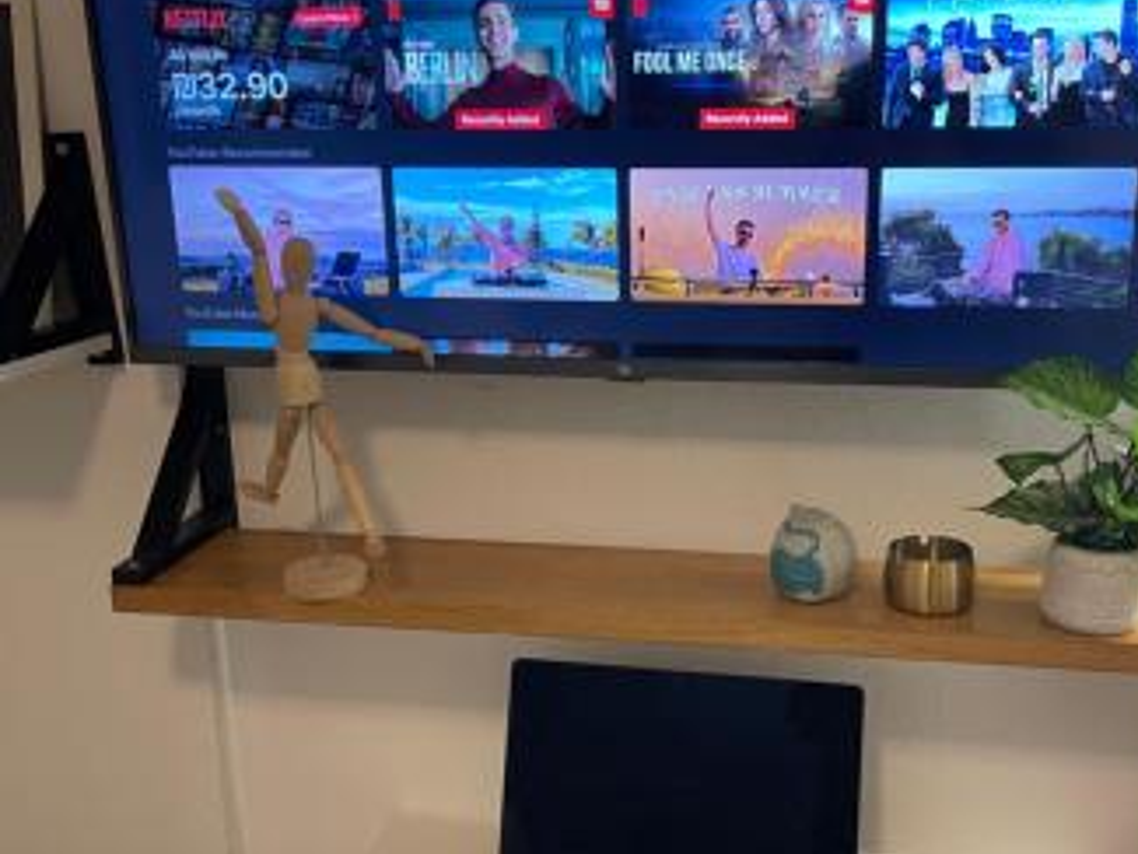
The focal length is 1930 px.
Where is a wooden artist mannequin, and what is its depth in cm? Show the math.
Location: (302, 365)
Edges: (229, 190), (369, 558)
Apparent size = sqrt((369 - 229)**2 + (558 - 190)**2) = 394 px
True size ~ 32.9 cm
Depth = focal length * true size / apparent size = 1930 * 32.9 / 394 = 161.2 cm
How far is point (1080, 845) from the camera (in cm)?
177.2
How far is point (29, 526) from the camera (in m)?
1.885
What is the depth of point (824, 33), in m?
1.529
